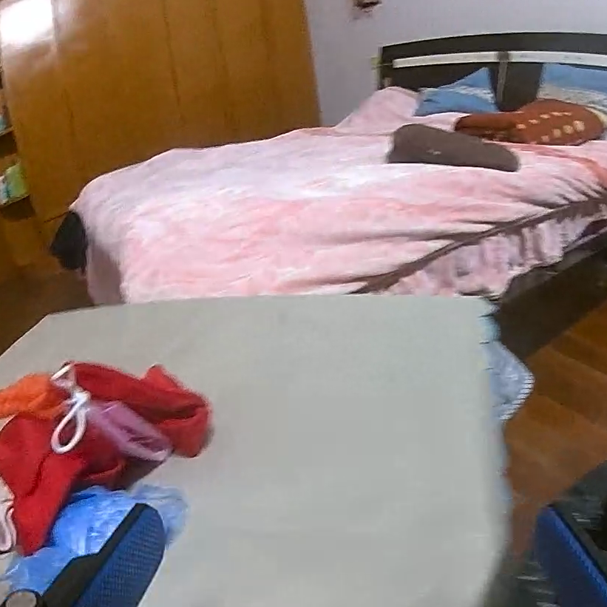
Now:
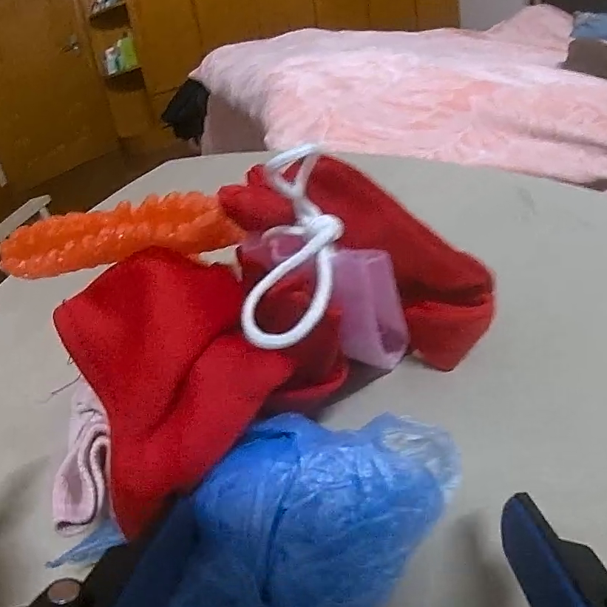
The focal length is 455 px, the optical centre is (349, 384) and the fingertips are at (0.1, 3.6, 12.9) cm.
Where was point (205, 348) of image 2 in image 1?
[47, 456]
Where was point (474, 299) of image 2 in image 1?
[191, 413]
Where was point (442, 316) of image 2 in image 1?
[173, 426]
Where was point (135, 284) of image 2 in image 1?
[17, 431]
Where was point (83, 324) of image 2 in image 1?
out of view
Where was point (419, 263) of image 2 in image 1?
[149, 400]
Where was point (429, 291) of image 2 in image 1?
[166, 413]
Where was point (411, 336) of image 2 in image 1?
[171, 439]
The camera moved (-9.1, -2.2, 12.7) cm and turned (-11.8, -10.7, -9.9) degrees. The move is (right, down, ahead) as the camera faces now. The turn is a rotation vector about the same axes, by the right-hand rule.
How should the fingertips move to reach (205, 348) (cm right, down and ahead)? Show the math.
In image 1: (47, 456)
Lens distortion: too large to triangulate
Estimated depth ≈ 11.1 cm
Right of the camera = (x - centre x) × depth / focal length = (205 - 349) × 11.1 / 455 = -3.5 cm
Down from the camera = (y - centre y) × depth / focal length = (348 - 384) × 11.1 / 455 = -0.9 cm
From the fingertips = (right, down, depth) - fingertips = (-3.5, -0.9, 11.1) - (0.1, 3.6, 12.9) = (-3.6, -4.5, -1.8) cm
Is that point where the fingertips would close? no
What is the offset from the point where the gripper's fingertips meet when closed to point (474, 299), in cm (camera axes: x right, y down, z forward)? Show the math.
In image 1: (191, 413)
Lens distortion: too large to triangulate
Estimated depth ≈ 16.4 cm
Right of the camera ≈ 4.7 cm
Down from the camera ≈ -3.2 cm
From the fingertips = (right, down, depth) - fingertips = (4.7, -3.2, 16.4) - (0.1, 3.6, 12.9) = (4.6, -6.8, 3.5) cm
Is that point where the fingertips would close? no
